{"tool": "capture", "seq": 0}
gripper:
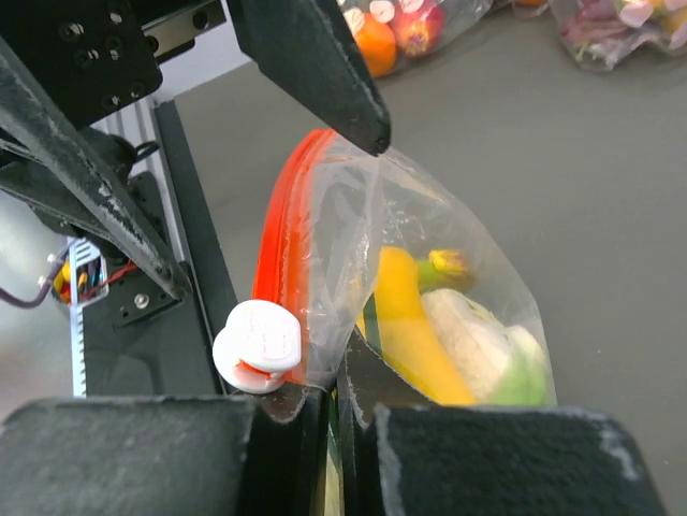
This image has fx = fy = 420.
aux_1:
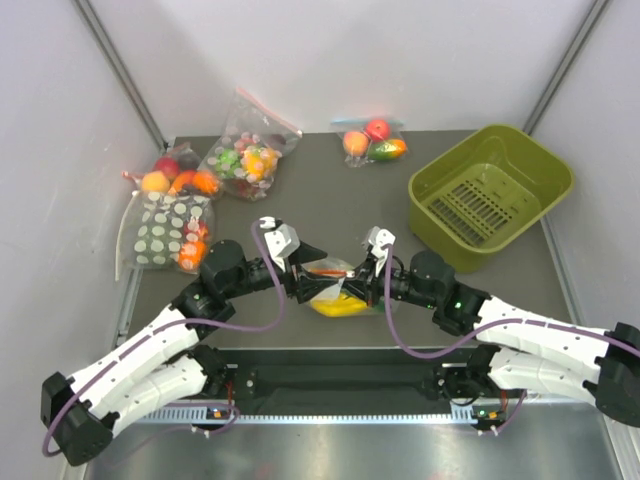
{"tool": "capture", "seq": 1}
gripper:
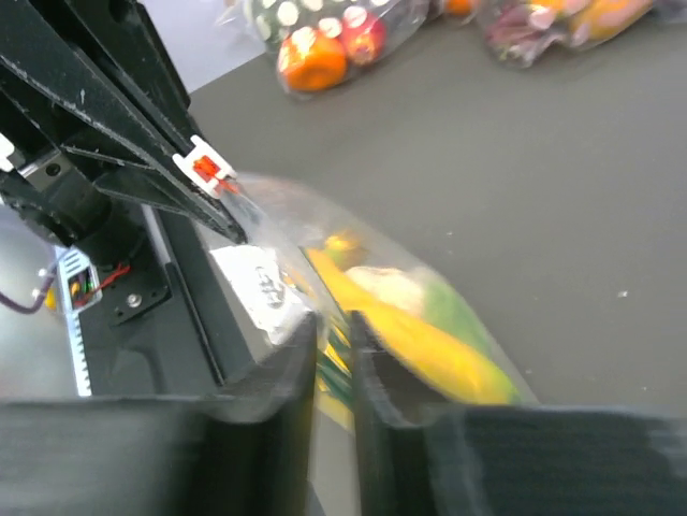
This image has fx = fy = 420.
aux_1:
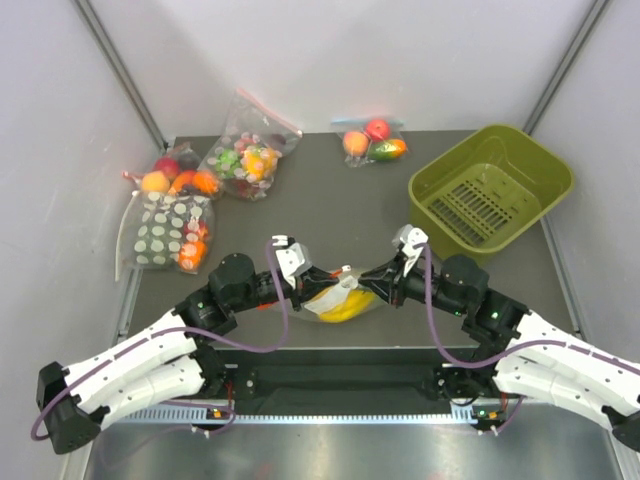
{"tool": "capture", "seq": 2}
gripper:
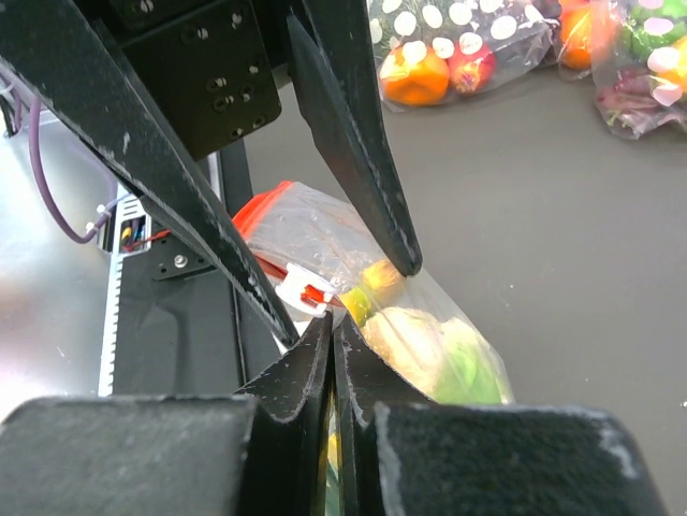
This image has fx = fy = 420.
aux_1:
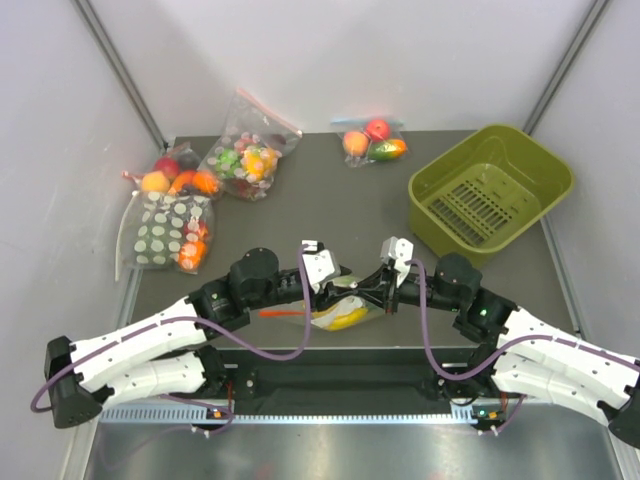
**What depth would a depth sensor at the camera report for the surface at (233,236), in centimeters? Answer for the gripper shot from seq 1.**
~15.5 cm.

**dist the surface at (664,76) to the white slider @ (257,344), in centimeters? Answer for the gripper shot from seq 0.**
~52.1 cm.

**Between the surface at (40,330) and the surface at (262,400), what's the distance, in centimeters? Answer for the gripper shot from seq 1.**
~51.4 cm.

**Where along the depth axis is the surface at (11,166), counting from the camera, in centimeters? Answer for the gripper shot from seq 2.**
~58.8 cm.

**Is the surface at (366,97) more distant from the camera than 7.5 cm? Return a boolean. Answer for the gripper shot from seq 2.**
True

